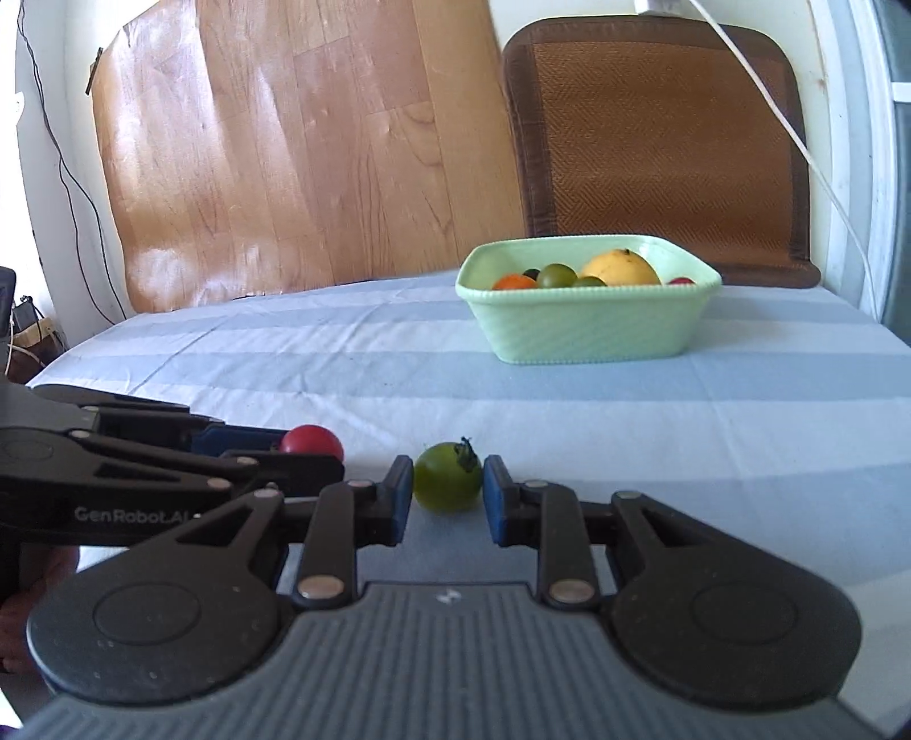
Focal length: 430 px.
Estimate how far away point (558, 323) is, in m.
0.241
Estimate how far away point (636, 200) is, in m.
0.431
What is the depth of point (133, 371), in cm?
38.2
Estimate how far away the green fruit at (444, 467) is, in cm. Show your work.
Actual size ≈ 2.5 cm
Opposite edges: (439, 443), (455, 511)
Size in pixels = √((455 - 439)² + (511 - 443)²) = 70 px
Depth = focal length · actual size / size in pixels = 430 · 2.5 / 70 = 15.4 cm
